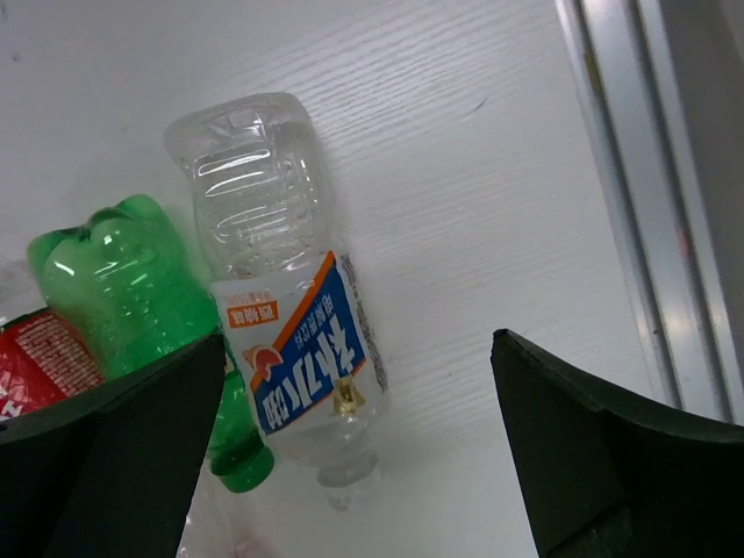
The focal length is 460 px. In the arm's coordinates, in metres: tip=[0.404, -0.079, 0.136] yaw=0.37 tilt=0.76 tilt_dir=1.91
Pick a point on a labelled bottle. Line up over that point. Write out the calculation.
Labelled bottle: at (295, 326)
Where the gripper would land: (358, 314)
Error right in the image ≈ -0.026 m
Error up in the image ≈ -0.003 m
Image right, in the arm's axes = (cos(yaw), sin(yaw)) = (cos(0.37), sin(0.37)) = (0.932, 0.362)
Image up, in the arm's axes = (-sin(yaw), cos(yaw)) = (-0.362, 0.932)
Move = error right × image right + error up × image up = -0.026 × (0.932, 0.362) + (-0.003) × (-0.362, 0.932) = (-0.023, -0.012) m
Goal = tip + move = (0.404, -0.079) + (-0.023, -0.012) = (0.381, -0.091) m
Distance to move = √((-0.023)² + (-0.012)²) = 0.026 m
Lined up to begin with (within 0.02 m)? 0.026 ≥ 0.02, so no
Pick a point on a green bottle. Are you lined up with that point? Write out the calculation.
Green bottle: at (114, 273)
Where the gripper would land: (358, 314)
Error right in the image ≈ -0.102 m
Error up in the image ≈ 0.019 m
Image right, in the arm's axes = (cos(yaw), sin(yaw)) = (cos(0.37), sin(0.37)) = (0.932, 0.362)
Image up, in the arm's axes = (-sin(yaw), cos(yaw)) = (-0.362, 0.932)
Move = error right × image right + error up × image up = -0.102 × (0.932, 0.362) + 0.019 × (-0.362, 0.932) = (-0.102, -0.019) m
Goal = tip + move = (0.404, -0.079) + (-0.102, -0.019) = (0.302, -0.098) m
Distance to move = √((-0.102)² + (-0.019)²) = 0.104 m
Lined up (within 0.02 m)? 0.104 ≥ 0.02, so no
